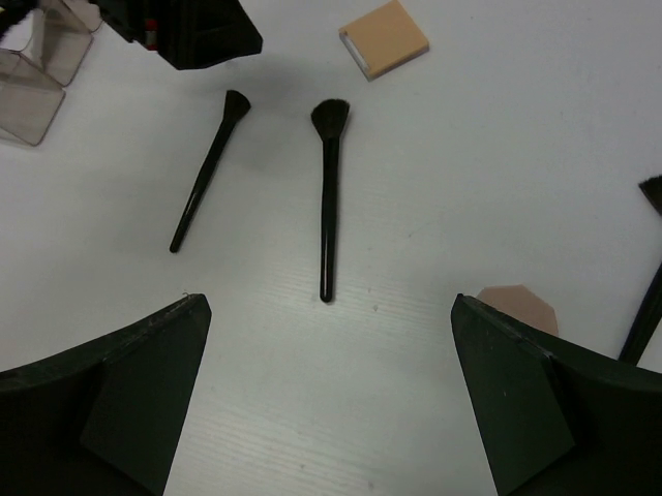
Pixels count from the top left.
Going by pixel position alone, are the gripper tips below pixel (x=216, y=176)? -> Yes.
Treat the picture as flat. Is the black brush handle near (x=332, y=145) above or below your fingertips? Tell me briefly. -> The black brush handle near (x=332, y=145) appears above the fingertips in the picture.
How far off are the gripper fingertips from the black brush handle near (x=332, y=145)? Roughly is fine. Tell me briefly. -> It's 0.25 meters.
